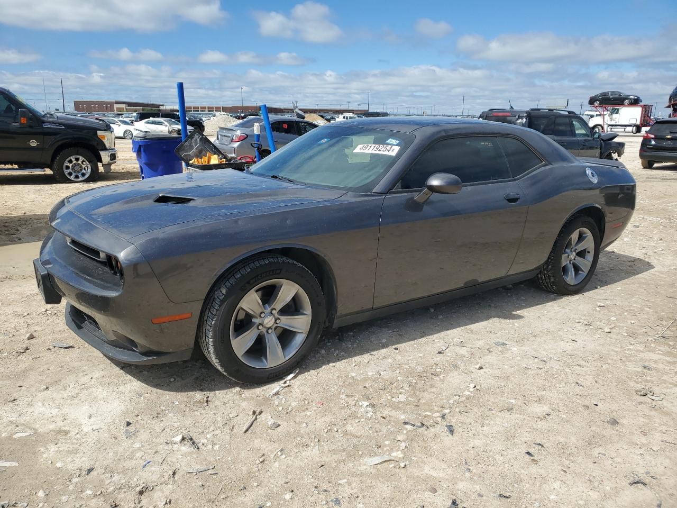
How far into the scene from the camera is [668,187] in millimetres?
12508

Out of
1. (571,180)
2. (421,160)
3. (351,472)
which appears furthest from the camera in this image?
(571,180)

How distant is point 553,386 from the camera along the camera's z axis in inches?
132

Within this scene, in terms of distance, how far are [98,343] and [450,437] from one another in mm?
1993

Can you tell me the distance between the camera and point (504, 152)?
436cm

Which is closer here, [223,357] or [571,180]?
[223,357]

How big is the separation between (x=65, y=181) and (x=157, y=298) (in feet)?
32.9

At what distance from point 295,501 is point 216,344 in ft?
3.25

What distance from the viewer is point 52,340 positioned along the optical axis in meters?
3.69

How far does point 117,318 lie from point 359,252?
4.79 ft

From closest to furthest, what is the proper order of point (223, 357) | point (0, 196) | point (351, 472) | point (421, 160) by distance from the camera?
point (351, 472)
point (223, 357)
point (421, 160)
point (0, 196)

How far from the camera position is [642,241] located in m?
7.29

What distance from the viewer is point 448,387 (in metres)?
3.29

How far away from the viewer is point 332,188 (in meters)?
3.61

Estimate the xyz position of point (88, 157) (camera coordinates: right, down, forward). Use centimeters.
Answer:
(-533, -204, 1155)

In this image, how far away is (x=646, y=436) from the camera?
2854mm

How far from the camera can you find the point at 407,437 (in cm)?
277

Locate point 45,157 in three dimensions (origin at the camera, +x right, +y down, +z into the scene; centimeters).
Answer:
(-596, -196, 1102)

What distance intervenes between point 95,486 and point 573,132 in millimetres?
13174

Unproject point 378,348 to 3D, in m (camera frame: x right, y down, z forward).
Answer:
(0.28, 0.65, 3.76)

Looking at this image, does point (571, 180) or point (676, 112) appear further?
point (676, 112)

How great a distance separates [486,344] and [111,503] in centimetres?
263

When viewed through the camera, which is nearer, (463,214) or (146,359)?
(146,359)
